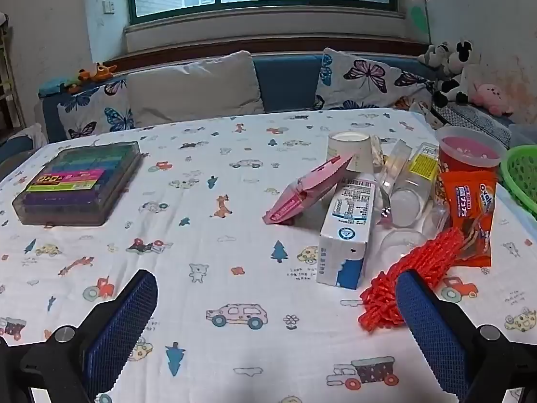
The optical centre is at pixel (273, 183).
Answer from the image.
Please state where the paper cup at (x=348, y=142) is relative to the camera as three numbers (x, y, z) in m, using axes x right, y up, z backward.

(0.086, 0.054, -0.332)

